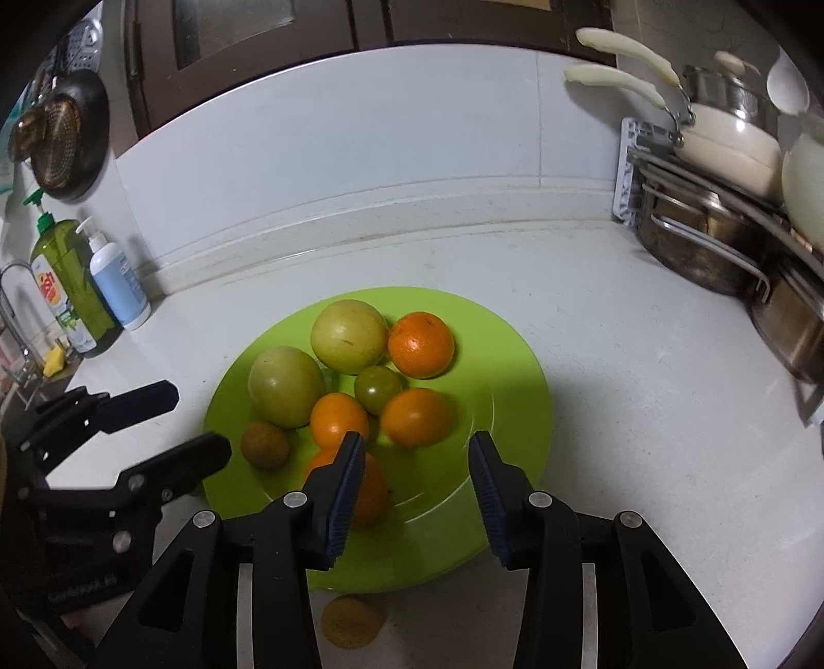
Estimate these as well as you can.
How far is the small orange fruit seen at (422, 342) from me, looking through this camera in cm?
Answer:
18.2 cm.
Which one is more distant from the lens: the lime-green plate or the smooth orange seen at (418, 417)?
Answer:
The smooth orange.
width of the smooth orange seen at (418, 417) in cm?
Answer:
4.0 cm.
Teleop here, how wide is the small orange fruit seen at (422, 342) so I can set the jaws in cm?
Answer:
3.8 cm.
